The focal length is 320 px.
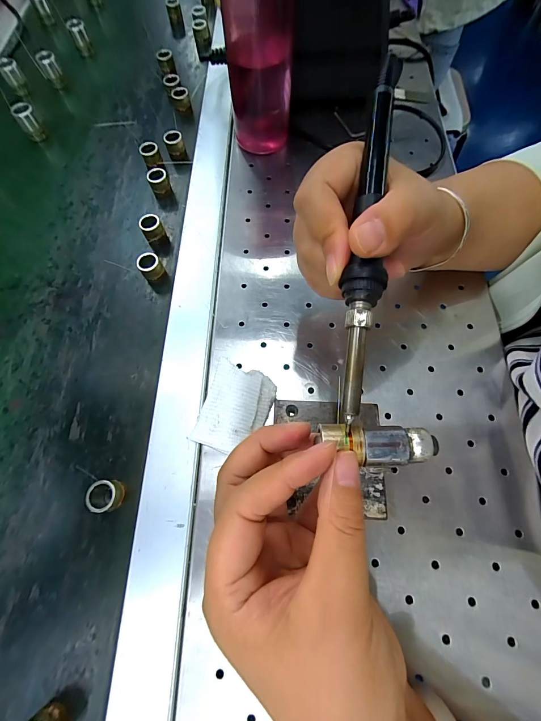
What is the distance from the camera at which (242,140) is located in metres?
0.36

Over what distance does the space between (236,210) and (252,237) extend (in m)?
0.04

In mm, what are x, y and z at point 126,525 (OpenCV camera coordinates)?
(-105, 121, 232)

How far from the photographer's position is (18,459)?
0.813 ft

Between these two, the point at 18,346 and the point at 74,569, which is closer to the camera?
the point at 74,569

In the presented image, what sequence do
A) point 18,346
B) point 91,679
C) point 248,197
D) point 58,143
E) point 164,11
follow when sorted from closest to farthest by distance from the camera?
point 91,679
point 18,346
point 248,197
point 58,143
point 164,11

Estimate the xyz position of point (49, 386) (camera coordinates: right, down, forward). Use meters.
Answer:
(-0.187, 0.022, 0.268)

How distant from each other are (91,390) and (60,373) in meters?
0.03

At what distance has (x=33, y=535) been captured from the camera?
0.23 metres

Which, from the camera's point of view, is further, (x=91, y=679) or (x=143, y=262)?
(x=143, y=262)

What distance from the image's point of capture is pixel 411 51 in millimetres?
436

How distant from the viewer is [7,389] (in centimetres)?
26.9

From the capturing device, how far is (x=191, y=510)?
0.23 metres

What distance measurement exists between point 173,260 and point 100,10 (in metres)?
0.61

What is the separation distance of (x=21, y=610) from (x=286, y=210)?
0.39 metres

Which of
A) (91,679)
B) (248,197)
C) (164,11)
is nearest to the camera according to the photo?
(91,679)

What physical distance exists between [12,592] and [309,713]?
218 mm

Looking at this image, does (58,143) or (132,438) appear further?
(58,143)

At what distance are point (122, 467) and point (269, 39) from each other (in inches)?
15.66

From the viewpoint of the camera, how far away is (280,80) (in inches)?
12.47

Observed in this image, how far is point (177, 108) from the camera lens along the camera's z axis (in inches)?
15.52

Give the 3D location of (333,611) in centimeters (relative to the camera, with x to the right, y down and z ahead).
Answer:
(2.3, 9.4, 11.8)

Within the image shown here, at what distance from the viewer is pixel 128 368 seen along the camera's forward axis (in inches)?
10.62
